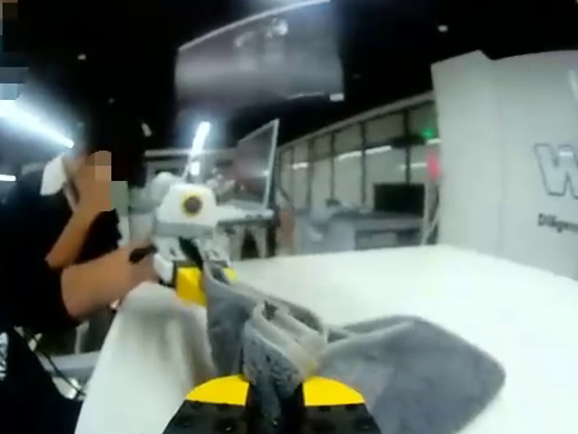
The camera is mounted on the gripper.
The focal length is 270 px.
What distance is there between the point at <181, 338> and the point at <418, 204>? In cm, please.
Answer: Around 306.5 cm
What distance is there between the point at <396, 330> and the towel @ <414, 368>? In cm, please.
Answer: Around 6.9 cm
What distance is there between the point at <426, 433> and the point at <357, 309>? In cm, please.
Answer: Around 27.6 cm
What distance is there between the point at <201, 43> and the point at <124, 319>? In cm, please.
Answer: Around 90.8 cm
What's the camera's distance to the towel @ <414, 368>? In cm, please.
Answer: Around 20.6 cm
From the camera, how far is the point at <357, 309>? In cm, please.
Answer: Around 41.2 cm
